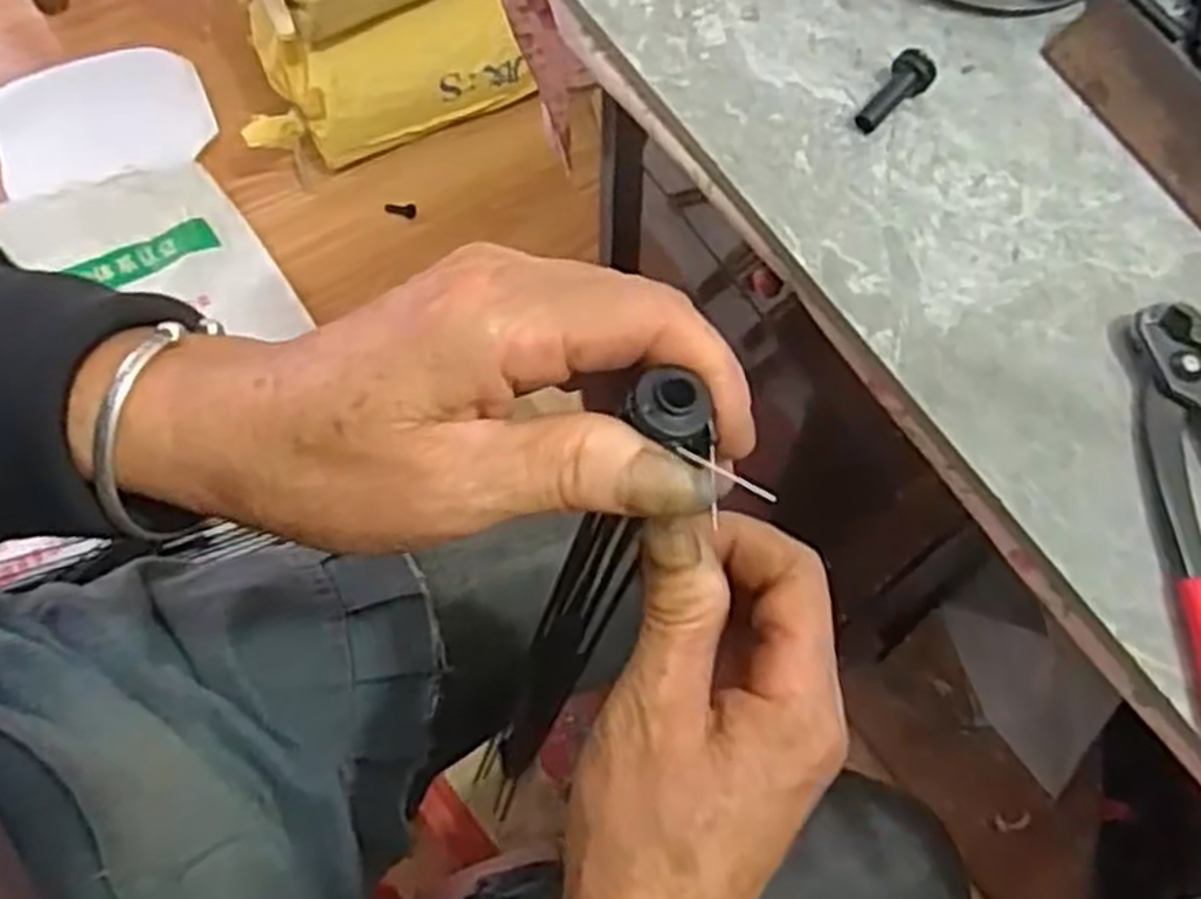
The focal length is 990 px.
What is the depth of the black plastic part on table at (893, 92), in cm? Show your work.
Opposite edges: (856, 127), (928, 56)
Physical size: about 4.2 cm
Size in pixels = sqrt((928 - 856)^2 + (127 - 56)^2) = 101 px
Depth = focal length * physical size / size in pixels = 990 * 4.2 / 101 = 41.2 cm
